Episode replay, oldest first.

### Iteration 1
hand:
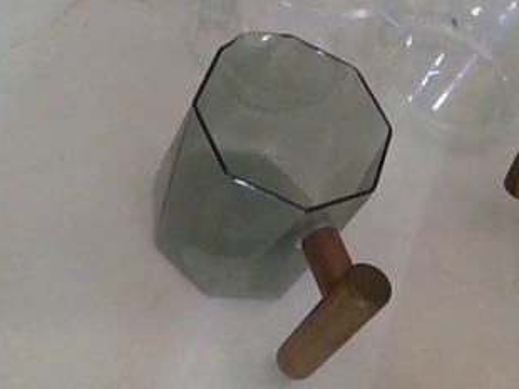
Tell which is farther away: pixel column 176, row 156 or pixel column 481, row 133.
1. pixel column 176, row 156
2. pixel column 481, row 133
2
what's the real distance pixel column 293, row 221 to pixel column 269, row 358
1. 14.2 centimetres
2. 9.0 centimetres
2
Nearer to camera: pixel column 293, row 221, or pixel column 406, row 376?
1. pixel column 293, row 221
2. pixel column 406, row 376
1

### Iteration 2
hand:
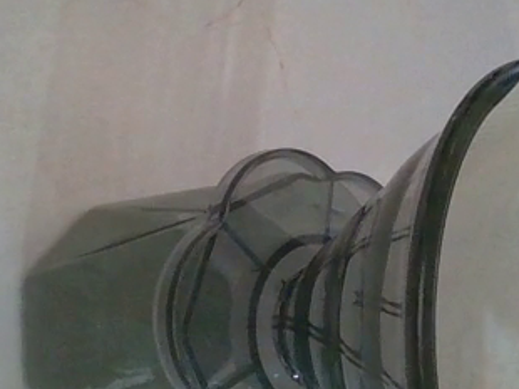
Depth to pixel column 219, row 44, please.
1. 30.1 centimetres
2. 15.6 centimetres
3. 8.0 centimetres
1
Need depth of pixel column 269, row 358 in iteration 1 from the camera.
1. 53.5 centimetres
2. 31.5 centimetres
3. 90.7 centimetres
2
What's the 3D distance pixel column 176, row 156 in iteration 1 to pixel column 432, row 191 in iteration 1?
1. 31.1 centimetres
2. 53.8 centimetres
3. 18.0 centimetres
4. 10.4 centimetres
3
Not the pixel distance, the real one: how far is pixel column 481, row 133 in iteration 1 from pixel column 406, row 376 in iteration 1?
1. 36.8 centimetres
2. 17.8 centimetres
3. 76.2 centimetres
2
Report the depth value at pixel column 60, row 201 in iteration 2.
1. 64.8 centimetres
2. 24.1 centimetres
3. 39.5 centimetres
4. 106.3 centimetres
2
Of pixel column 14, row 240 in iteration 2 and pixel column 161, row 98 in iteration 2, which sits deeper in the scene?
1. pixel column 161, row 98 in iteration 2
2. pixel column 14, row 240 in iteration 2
1
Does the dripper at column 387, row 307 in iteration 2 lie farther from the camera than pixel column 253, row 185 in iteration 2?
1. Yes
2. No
2
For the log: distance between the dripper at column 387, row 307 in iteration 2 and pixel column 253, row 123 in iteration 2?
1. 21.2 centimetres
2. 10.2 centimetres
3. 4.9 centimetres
1
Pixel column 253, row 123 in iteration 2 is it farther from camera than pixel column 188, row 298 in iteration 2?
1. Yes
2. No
1
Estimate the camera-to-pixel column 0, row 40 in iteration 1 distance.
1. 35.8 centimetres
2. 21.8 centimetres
1
